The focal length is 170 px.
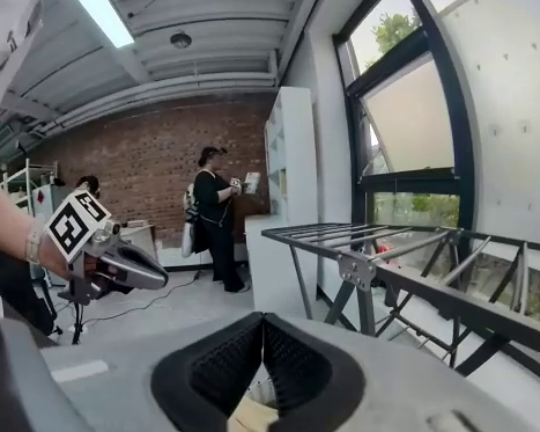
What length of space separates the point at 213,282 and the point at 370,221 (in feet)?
6.208

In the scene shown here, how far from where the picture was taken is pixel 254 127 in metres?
2.469

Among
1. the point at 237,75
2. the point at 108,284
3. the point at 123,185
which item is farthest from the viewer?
the point at 123,185

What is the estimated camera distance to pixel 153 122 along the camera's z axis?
2236mm

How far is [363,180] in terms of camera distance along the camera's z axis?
4.472ft

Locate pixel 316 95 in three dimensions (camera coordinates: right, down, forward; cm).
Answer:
(42.0, -108.9, 142.2)

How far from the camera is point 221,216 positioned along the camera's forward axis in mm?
1722

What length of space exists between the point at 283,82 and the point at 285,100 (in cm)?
144.1

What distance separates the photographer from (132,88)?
172.5 centimetres

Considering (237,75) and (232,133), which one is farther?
(232,133)

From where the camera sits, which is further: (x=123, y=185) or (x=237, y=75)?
(x=123, y=185)

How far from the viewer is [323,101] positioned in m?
1.376

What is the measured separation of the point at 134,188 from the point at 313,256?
267.0 cm

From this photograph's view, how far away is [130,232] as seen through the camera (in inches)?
70.95

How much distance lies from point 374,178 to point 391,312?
0.975m

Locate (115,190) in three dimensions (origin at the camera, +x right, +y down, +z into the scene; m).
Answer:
(-2.413, -0.442, 2.209)

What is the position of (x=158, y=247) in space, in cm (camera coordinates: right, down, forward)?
(-169.2, 45.8, 238.3)

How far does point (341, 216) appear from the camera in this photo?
1497 millimetres

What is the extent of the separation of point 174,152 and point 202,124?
585mm

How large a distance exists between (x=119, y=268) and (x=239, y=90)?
2882 mm

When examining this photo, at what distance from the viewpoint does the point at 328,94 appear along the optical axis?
137.7cm

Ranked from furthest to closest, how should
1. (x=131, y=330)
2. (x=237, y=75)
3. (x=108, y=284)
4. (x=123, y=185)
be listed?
1. (x=123, y=185)
2. (x=237, y=75)
3. (x=131, y=330)
4. (x=108, y=284)

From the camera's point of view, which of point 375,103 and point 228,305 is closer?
point 375,103
